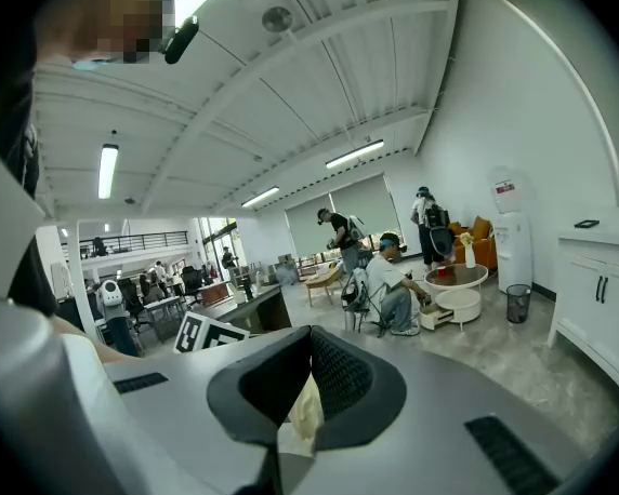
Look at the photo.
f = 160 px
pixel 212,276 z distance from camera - 14.8 feet
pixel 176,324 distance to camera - 9.3 feet
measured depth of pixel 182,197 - 10.1 feet
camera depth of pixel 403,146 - 10.9 feet
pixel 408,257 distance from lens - 12.7 feet
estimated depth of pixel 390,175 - 12.3 feet
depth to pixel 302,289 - 13.7 feet
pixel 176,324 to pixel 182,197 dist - 9.2 feet
